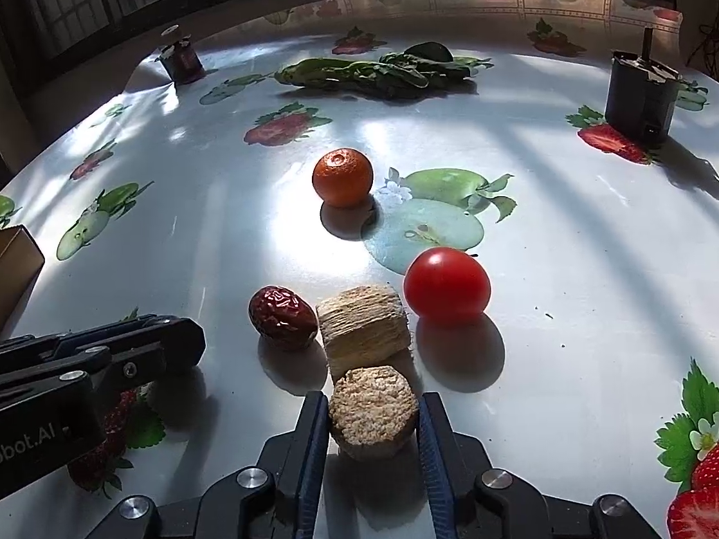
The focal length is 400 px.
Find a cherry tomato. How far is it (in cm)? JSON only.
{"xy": [447, 287], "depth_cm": 14.0}
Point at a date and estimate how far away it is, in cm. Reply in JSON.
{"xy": [279, 312], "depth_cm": 15.0}
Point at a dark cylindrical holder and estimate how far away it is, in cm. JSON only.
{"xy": [644, 86], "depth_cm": 20.4}
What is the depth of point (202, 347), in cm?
15.3
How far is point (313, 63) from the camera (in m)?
0.336
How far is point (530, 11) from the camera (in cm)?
39.6
